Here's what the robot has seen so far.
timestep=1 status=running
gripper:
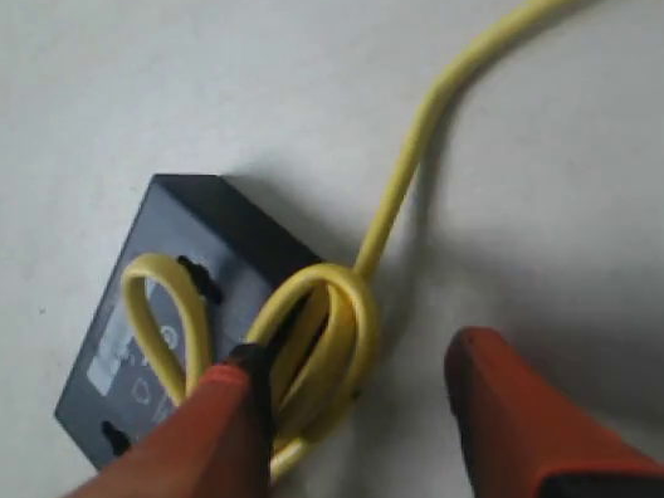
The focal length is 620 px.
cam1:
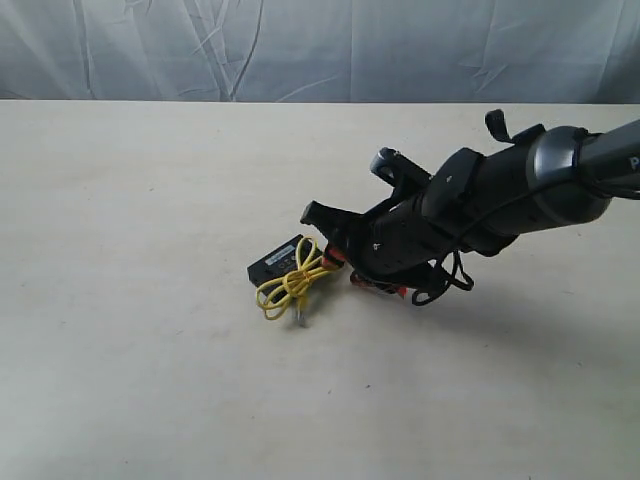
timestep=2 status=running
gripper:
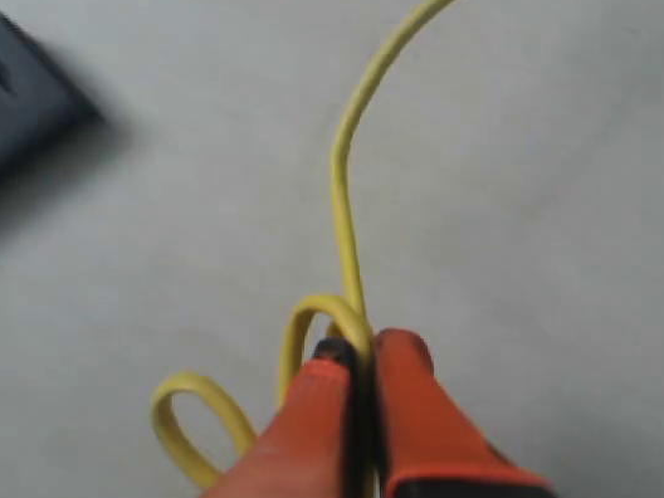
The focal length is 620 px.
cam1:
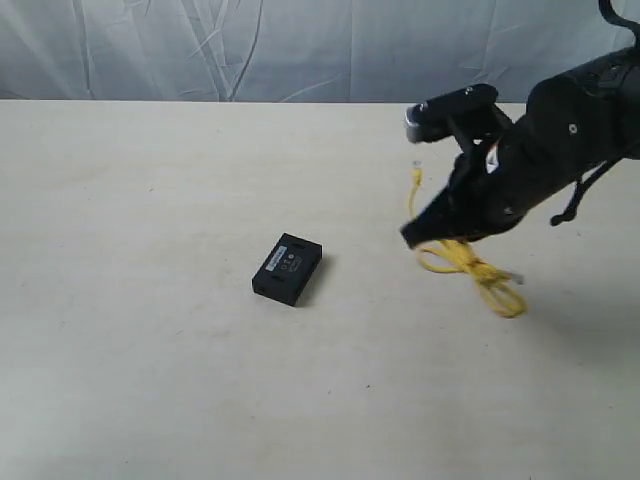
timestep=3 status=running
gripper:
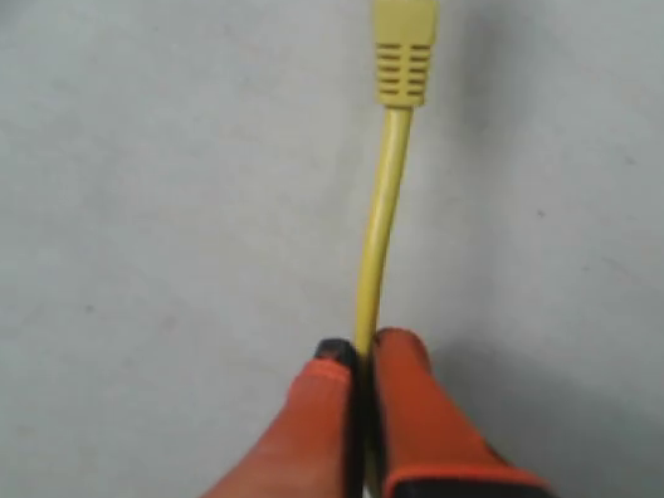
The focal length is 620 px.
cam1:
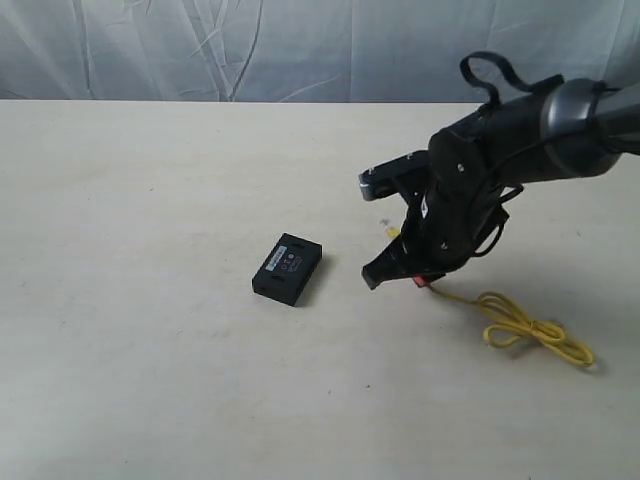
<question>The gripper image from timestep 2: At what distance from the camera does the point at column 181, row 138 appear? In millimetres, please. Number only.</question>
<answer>232</answer>
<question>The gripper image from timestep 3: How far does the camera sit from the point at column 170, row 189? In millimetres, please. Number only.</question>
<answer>143</answer>
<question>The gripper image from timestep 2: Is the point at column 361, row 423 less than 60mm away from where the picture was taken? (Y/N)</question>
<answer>N</answer>
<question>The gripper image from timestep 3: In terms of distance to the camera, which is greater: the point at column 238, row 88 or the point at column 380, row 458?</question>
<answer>point at column 238, row 88</answer>
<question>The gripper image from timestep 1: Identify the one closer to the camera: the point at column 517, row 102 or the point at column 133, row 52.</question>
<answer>point at column 517, row 102</answer>
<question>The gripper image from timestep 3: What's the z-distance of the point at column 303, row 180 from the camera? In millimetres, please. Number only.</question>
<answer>144</answer>
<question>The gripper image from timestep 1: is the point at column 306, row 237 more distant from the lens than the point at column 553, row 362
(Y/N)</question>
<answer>Y</answer>
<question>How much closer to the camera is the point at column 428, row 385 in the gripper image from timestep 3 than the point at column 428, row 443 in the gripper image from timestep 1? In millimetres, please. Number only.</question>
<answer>55</answer>
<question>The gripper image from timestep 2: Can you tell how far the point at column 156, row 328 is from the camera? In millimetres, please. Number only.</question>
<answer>225</answer>
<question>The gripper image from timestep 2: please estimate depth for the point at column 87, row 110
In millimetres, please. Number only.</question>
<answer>232</answer>
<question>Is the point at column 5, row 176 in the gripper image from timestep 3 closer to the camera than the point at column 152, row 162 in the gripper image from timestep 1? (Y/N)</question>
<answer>Y</answer>
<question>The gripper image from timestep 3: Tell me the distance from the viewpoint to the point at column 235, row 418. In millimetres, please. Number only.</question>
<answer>156</answer>
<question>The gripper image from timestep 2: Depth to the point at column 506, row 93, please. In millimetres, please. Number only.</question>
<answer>237</answer>
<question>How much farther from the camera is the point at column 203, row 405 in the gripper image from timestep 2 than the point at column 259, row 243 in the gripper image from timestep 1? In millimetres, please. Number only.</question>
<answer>73</answer>
